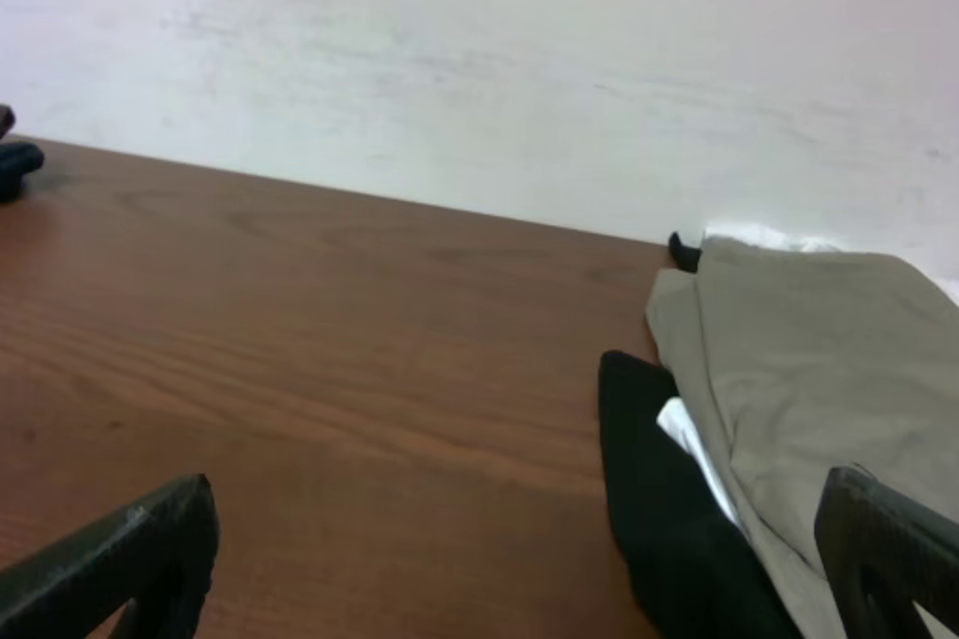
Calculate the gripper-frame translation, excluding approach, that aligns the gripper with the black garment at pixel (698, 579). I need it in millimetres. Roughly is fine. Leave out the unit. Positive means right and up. 85, -161
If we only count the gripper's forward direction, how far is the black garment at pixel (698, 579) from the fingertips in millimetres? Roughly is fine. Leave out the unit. 128
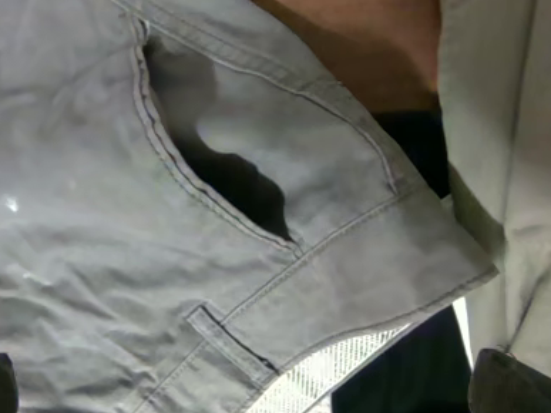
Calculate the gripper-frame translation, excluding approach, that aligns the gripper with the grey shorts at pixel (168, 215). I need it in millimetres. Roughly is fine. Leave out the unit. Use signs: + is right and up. -27, 0
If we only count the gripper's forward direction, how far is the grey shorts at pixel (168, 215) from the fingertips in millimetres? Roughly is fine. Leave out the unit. 87
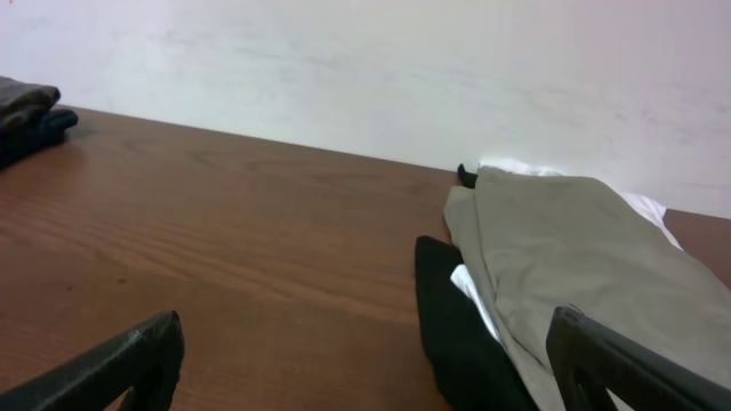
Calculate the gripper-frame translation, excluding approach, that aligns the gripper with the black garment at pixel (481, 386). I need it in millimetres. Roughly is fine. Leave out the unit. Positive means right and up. 87, -163
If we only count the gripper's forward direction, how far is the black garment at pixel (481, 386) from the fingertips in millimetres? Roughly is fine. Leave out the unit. 119
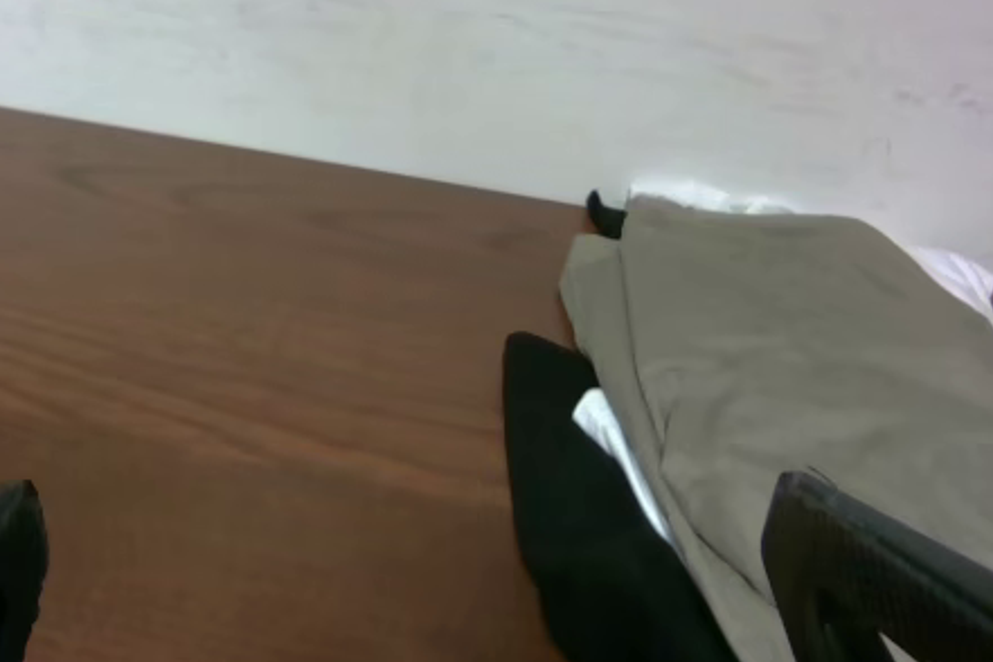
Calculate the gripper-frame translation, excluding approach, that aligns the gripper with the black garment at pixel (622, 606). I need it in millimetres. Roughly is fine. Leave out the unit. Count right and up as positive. 85, -161
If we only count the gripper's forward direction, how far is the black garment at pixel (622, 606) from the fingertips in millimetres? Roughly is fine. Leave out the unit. 128
